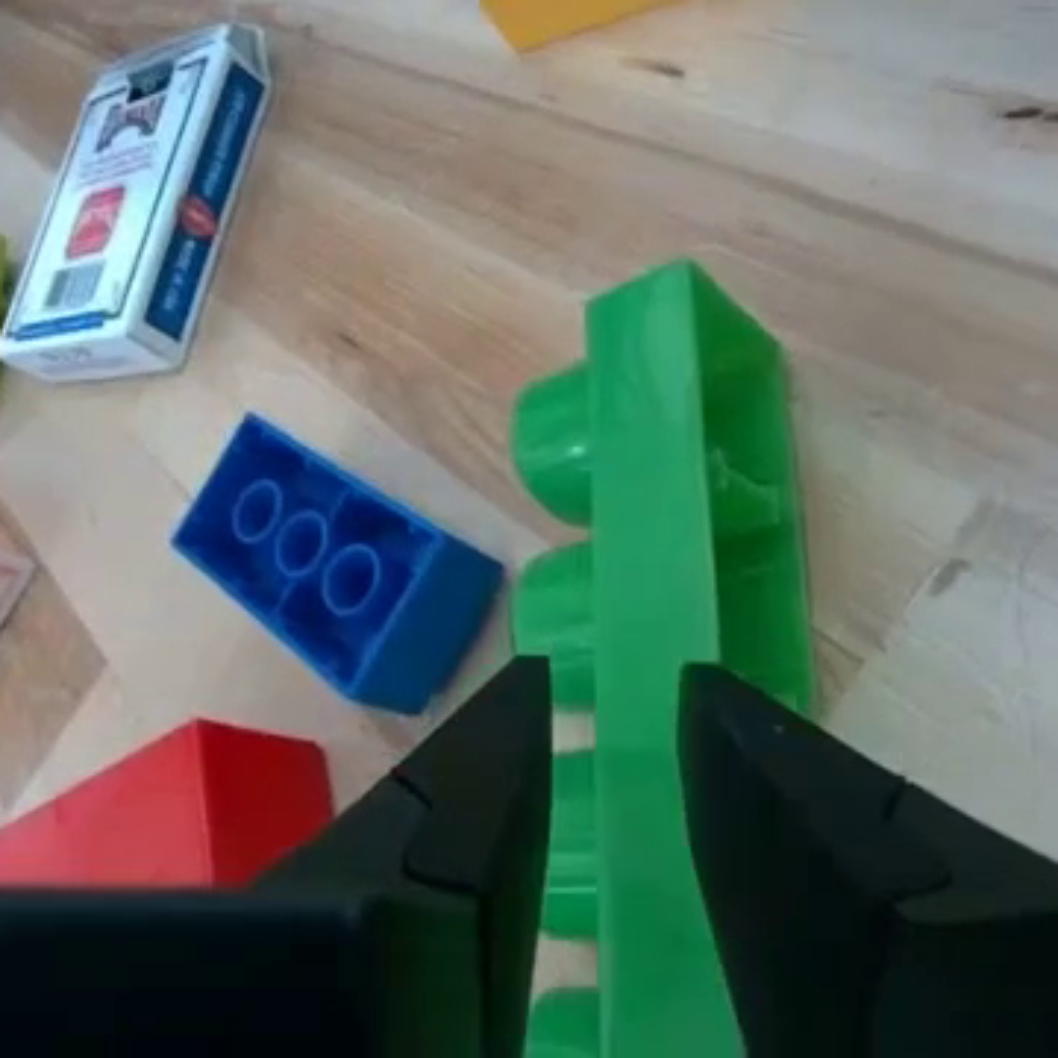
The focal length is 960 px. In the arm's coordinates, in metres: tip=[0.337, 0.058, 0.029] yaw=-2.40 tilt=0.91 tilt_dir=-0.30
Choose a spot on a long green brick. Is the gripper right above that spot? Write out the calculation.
Long green brick: pixel (659, 592)
Going straight down, the gripper lands at: (669, 715)
Gap right in the image ≈ -0.001 m
Gap up in the image ≈ 0.017 m
Image right, in the arm's axes = (cos(yaw), sin(yaw)) = (cos(-2.40), sin(-2.40)) = (-0.737, -0.675)
Image up, in the arm's axes = (-sin(yaw), cos(yaw)) = (0.675, -0.737)
Move = gap right * image right + gap up * image up = -0.001 * (-0.737, -0.675) + 0.017 * (0.675, -0.737) = (0.012, -0.012) m
New position = tip + move = (0.337, 0.058) + (0.012, -0.012) = (0.349, 0.046) m
Distance to move = sqrt(0.012^2 + (-0.012)^2) = 0.017 m
Lined up (within 0.02 m)? 0.017 < 0.02, so yes
